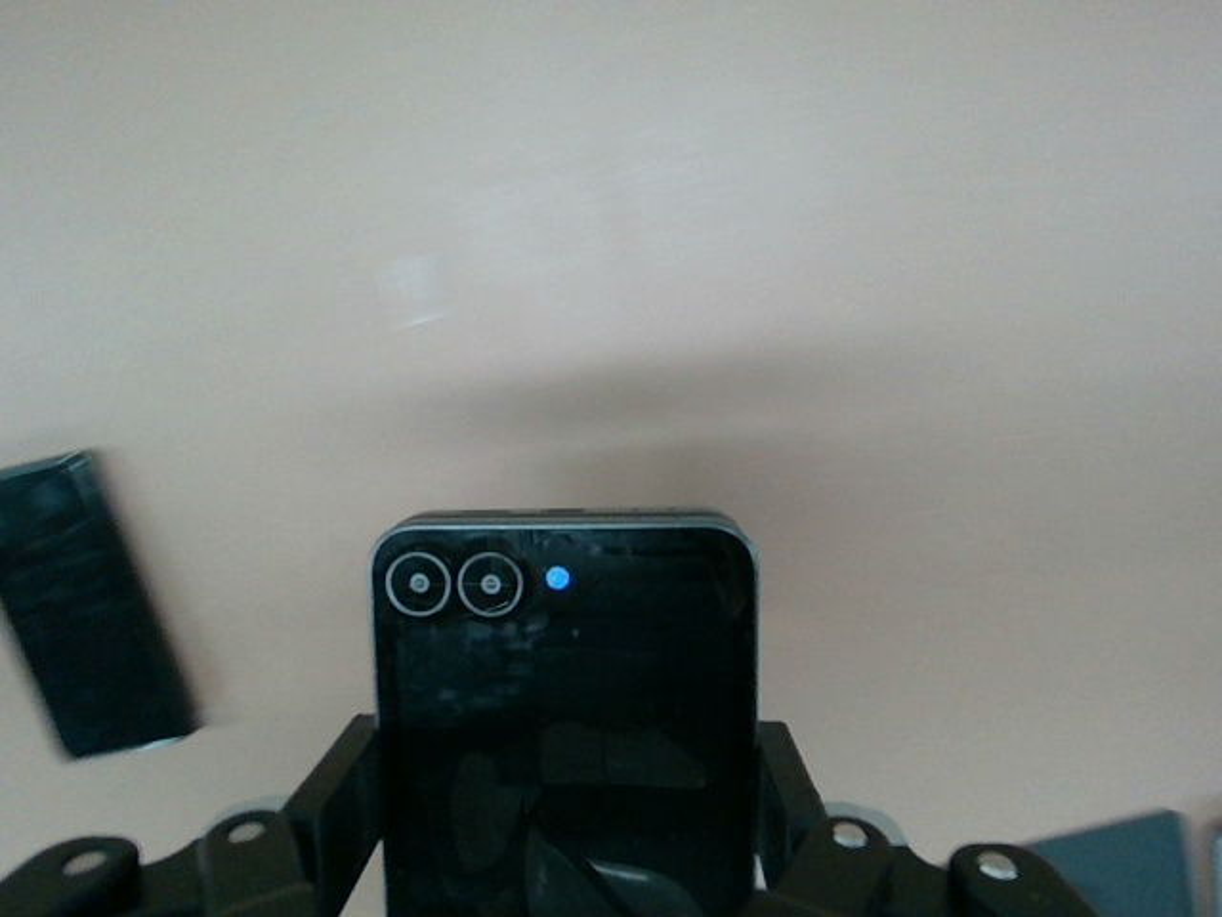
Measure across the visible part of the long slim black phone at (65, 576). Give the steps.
True size ≈ 15.7 cm
Opposite edges: (19, 467), (137, 747)
Size in pixels = √((137 - 19)² + (747 - 467)²) = 304 px
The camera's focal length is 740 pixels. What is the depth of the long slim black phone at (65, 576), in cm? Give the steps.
Depth = focal length × true size / size in pixels = 740 × 15.7 / 304 = 38.2 cm
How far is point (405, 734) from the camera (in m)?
0.142
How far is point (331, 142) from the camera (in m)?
0.326
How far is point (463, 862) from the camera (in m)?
0.142
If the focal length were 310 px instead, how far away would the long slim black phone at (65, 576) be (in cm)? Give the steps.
Depth = focal length × true size / size in pixels = 310 × 15.7 / 304 = 16.0 cm
